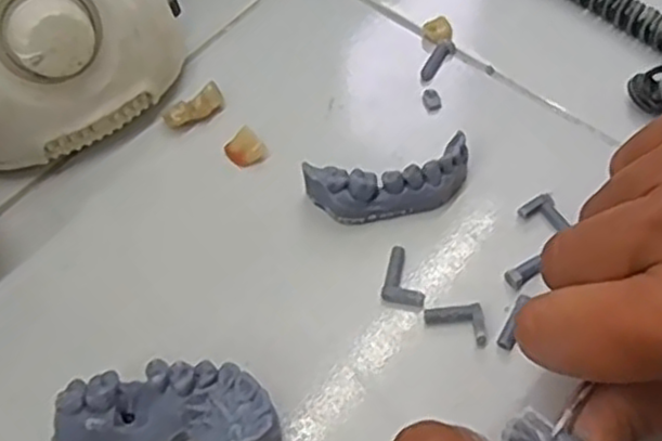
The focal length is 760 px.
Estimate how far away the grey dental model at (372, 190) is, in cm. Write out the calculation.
Endpoints: (307, 195), (468, 161)
Physical size ≈ 6.3 cm
Size in the image = √((468 - 307)² + (195 - 161)²) = 165 px
Depth = focal length × physical size / size in the image = 760 × 6.3 / 165 = 29.0 cm
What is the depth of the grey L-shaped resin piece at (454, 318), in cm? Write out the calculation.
Endpoints: (424, 323), (485, 323)
Physical size ≈ 2.1 cm
Size in the image = 485 - 424 = 61 px
Depth = focal length × physical size / size in the image = 760 × 2.1 / 61 = 26.2 cm
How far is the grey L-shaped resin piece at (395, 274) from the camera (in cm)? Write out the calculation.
Endpoints: (401, 246), (401, 308)
Physical size ≈ 2.2 cm
Size in the image = 308 - 246 = 62 px
Depth = focal length × physical size / size in the image = 760 × 2.2 / 62 = 27.0 cm
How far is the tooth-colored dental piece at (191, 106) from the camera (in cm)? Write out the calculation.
Endpoints: (168, 127), (221, 92)
Physical size ≈ 2.7 cm
Size in the image = √((221 - 168)² + (127 - 92)²) = 64 px
Depth = focal length × physical size / size in the image = 760 × 2.7 / 64 = 32.1 cm
